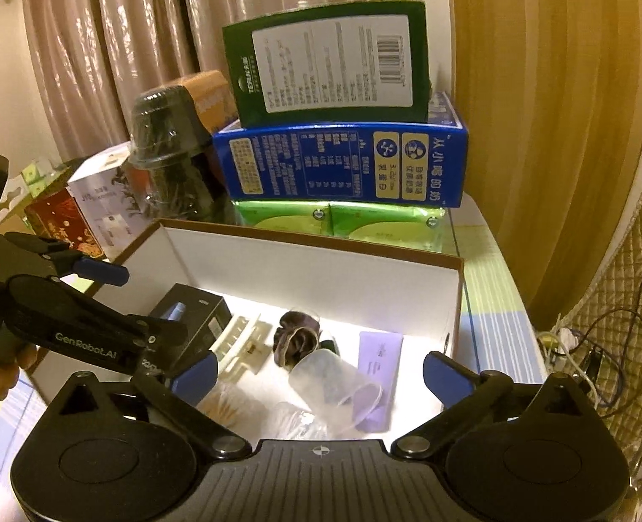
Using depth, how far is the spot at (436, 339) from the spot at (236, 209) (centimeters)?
29.3 cm
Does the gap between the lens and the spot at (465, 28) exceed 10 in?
yes
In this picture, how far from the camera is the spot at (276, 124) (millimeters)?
320 mm
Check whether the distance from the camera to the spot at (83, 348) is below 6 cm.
no
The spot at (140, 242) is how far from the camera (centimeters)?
33.1 cm
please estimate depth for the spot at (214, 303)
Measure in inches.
13.1 in
